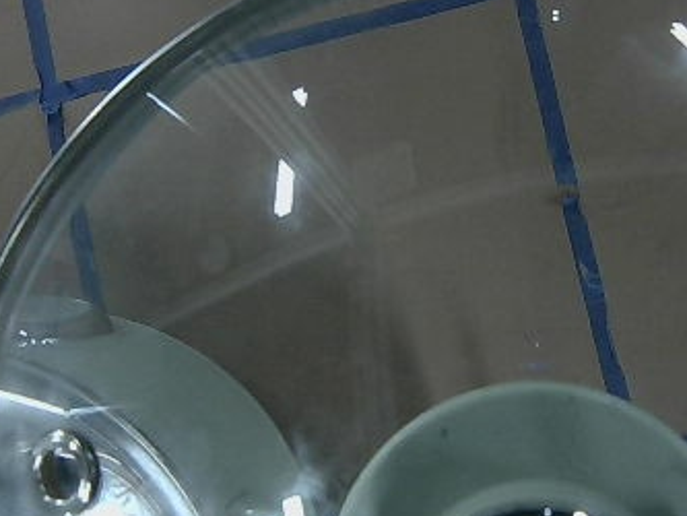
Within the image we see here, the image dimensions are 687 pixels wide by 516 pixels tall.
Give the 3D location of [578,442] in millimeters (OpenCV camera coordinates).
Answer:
(38, 30, 154)

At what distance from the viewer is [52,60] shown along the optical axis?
0.501 meters

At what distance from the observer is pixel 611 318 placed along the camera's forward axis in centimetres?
44.9

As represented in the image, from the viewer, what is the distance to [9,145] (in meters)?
0.505

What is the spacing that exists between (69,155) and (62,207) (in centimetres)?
1.3

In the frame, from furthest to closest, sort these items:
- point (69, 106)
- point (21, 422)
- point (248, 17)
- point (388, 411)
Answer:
point (69, 106) > point (388, 411) > point (21, 422) > point (248, 17)

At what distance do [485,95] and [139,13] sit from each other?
0.179 metres

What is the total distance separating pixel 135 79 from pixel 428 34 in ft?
0.904

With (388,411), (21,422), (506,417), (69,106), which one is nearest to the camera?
(506,417)

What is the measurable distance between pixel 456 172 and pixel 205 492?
0.704ft

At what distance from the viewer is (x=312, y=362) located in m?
0.398

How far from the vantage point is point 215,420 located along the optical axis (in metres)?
0.320

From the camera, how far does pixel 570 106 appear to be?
0.446 metres

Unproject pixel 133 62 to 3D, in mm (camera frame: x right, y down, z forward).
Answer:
(-104, -98, 494)

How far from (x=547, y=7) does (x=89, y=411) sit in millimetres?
298

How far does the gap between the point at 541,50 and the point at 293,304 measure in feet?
0.568

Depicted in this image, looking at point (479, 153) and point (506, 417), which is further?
point (479, 153)

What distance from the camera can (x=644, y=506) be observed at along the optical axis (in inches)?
5.72

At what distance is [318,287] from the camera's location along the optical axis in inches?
15.83

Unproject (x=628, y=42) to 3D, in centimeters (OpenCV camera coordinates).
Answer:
(13.3, -10.1, 43.6)

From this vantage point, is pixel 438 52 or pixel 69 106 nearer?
pixel 438 52

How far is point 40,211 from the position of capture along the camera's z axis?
216 millimetres

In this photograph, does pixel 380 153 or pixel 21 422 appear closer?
pixel 21 422
